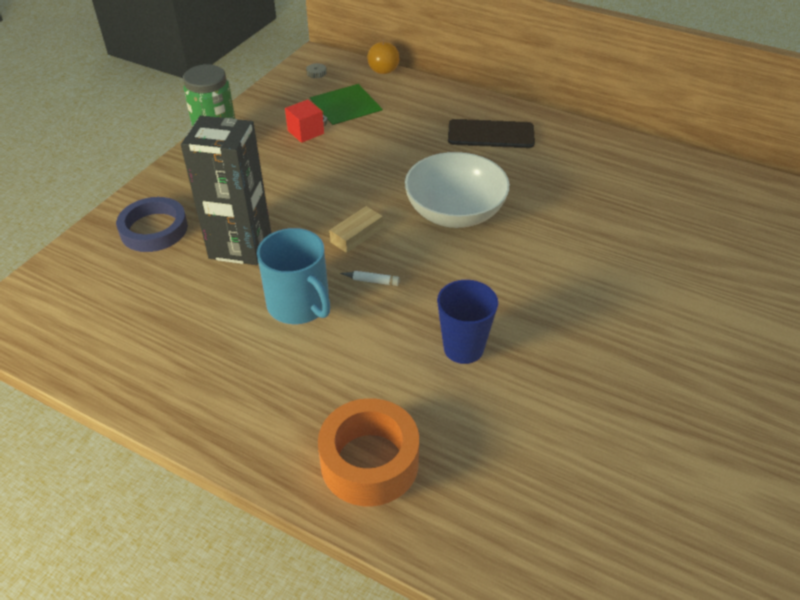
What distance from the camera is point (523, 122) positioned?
4.539 ft

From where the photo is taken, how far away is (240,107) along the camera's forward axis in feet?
4.712

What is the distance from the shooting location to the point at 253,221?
1099 mm

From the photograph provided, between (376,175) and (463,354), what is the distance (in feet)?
1.381

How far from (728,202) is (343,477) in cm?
78.1

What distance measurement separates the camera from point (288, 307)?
1.040 meters

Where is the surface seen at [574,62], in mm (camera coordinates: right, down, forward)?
(304, -414, 1372)

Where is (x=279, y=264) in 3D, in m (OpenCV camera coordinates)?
(-0.167, -0.049, 1.087)

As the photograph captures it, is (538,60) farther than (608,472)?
Yes

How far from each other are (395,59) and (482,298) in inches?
26.55

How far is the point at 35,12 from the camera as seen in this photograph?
3.159m

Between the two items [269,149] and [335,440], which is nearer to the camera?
[335,440]

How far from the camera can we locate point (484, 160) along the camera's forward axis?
1.233 meters

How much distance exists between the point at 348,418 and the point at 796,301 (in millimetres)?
650

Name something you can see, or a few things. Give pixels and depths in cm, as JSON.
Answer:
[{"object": "mug", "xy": [294, 287], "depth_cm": 101.3}, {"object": "block", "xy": [304, 121], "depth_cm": 133.2}]

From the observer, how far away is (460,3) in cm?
140.7

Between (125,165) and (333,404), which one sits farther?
(125,165)

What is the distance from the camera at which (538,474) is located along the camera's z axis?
2.951ft
